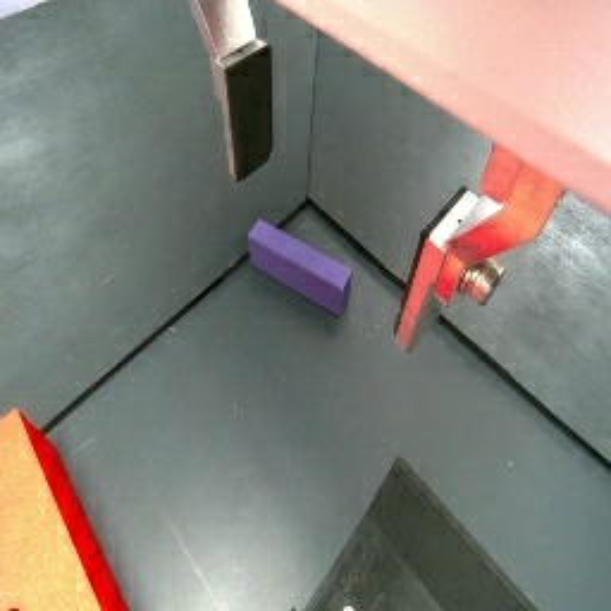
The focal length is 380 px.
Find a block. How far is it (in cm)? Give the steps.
Location: (313, 275)
Opposite edges: (249, 236), (348, 295)
Size in pixels = sqrt((348 - 249)**2 + (295 - 236)**2) = 115 px
Actual size ~ 10.1 cm
Depth = focal length * actual size / size in pixels = 380 * 10.1 / 115 = 33.4 cm
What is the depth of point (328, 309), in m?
0.35
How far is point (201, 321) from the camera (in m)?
0.35
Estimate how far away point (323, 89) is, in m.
0.40
